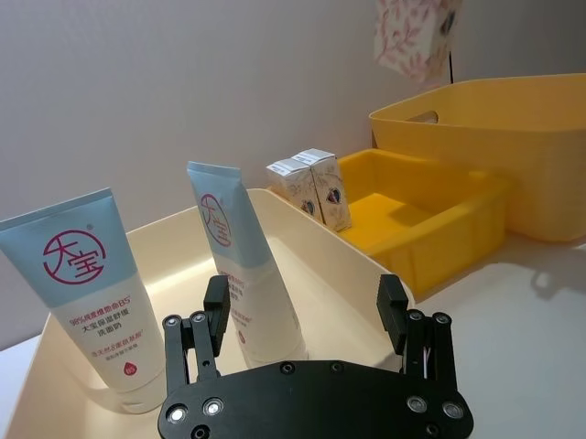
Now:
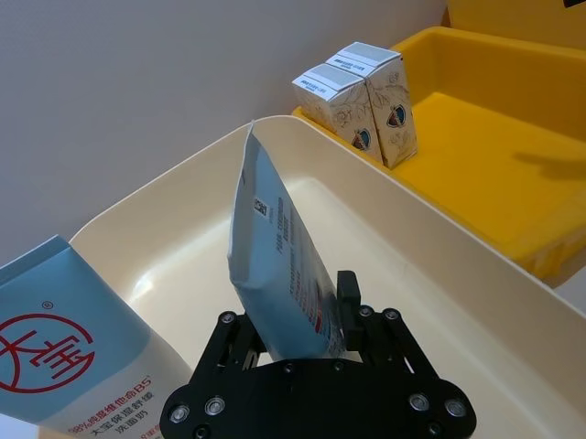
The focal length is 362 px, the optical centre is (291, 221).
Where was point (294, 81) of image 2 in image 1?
[267, 167]
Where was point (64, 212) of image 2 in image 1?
hidden
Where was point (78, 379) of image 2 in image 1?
[88, 282]
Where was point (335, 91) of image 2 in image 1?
[289, 171]
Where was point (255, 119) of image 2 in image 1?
hidden
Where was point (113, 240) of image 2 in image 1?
hidden
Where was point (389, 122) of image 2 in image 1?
[328, 198]
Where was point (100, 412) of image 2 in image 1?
[93, 312]
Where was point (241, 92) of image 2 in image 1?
hidden
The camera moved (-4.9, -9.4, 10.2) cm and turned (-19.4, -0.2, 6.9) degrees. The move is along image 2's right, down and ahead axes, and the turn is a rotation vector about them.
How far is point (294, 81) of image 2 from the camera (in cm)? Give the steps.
Match in image 1: (267, 167)
Lens distortion: small
With the camera's turn undone = (267, 167) rotated by (19.4, 0.2, -6.9) degrees = (250, 34)
Shift in y = 34 - 81 = -47 px
Pixels from centre = 34 - 221 = -187 px
Depth = (focal length × move down - pixels from centre × move ahead) / shift = (362 × (-9.4) - (-187) × 10.2) / (-47) = (-3402.8 - (-1907.4)) / (-47) = -1495.4 / (-47) = 31.8 cm
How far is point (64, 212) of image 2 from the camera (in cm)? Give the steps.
Match in image 1: hidden, so can't triangulate
Depth by eye ≈ 31.6 cm
